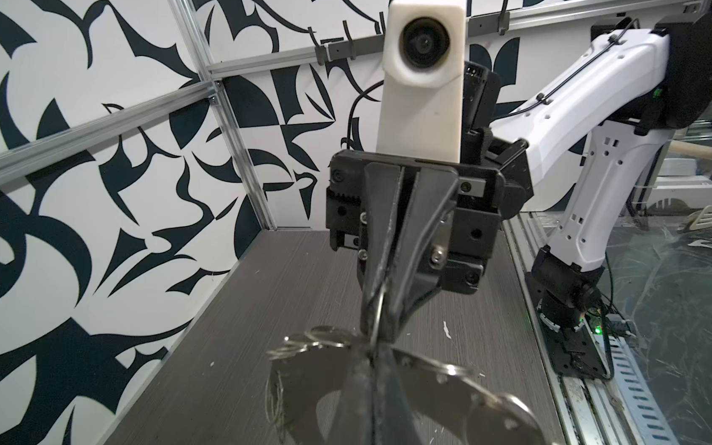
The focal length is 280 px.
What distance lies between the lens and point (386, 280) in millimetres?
99

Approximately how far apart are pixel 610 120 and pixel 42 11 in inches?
32.62

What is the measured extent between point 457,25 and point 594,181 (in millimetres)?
376

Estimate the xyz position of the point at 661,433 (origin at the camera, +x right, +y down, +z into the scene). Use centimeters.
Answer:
(39.9, 25.7, 36.7)

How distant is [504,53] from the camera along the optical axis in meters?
0.56

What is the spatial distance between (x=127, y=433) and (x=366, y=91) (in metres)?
0.76

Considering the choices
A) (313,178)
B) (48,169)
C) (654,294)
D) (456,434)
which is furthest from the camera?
(313,178)

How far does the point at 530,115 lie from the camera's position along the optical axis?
0.27m

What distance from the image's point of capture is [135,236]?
0.59 m

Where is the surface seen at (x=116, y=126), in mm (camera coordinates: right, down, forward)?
(-430, -163, 520)

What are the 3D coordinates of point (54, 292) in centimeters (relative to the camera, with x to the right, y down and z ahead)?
(-47.3, 10.1, 47.7)

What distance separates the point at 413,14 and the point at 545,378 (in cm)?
53.1

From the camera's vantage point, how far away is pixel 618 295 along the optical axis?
1.686 feet

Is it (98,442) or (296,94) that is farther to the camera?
(296,94)

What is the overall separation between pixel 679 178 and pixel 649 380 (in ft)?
1.64

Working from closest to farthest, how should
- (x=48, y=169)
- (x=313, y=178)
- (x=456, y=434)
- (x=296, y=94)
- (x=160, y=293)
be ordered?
1. (x=456, y=434)
2. (x=48, y=169)
3. (x=160, y=293)
4. (x=296, y=94)
5. (x=313, y=178)

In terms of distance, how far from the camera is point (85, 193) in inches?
19.94

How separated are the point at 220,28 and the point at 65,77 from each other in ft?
1.07

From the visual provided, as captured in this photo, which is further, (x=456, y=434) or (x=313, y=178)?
(x=313, y=178)

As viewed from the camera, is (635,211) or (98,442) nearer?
(98,442)

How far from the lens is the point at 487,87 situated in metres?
0.21

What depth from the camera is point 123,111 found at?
0.54m

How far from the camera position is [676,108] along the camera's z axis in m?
0.27
